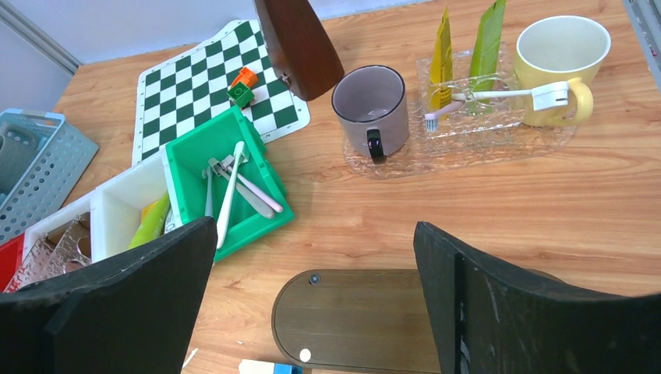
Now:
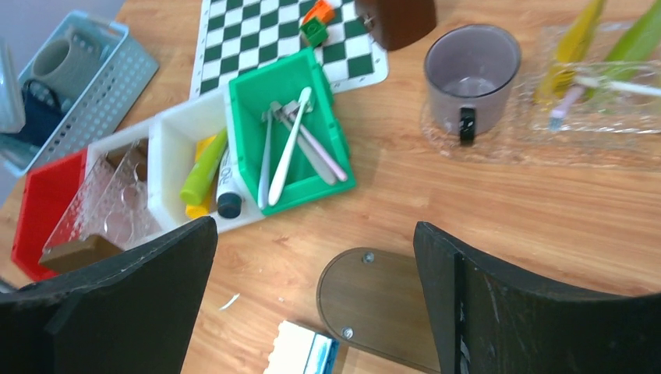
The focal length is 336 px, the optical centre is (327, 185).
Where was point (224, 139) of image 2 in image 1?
[166, 200]
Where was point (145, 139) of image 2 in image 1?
[87, 213]
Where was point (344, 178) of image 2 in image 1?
[279, 209]
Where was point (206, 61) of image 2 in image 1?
[145, 135]
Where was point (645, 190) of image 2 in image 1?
[528, 173]
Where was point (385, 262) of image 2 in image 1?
[332, 279]
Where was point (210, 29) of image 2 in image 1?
[146, 107]
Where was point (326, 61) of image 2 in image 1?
[255, 117]
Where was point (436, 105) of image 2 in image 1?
[351, 135]
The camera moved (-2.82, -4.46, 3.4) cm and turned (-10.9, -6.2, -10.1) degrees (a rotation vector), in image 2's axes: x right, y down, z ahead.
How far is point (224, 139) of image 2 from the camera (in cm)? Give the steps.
Match in image 1: (166, 200)
Lens distortion: small
Without the rotation = (166, 200) rotated by (10.9, 6.2, 10.1) degrees = (212, 112)
Disparity in y = 112 - 139 = -27 px
Pixels from centre = 112 - 185 = -73 px
Depth = (focal length * move down - pixels from centre * move ahead) / disparity = (336 * (-4.46) - (-73) * 3.4) / (-27) = (-1498.56 - (-248.2)) / (-27) = -1250.36 / (-27) = 46.3 cm
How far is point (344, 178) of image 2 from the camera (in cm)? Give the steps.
Match in image 1: (279, 209)
Lens distortion: small
Without the rotation = (279, 209) rotated by (10.9, 6.2, 10.1) degrees = (318, 140)
Disparity in y = 140 - 178 = -38 px
Pixels from centre = 140 - 185 = -45 px
Depth = (focal length * move down - pixels from centre * move ahead) / disparity = (336 * (-4.46) - (-45) * 3.4) / (-38) = (-1498.56 - (-153)) / (-38) = -1345.56 / (-38) = 35.4 cm
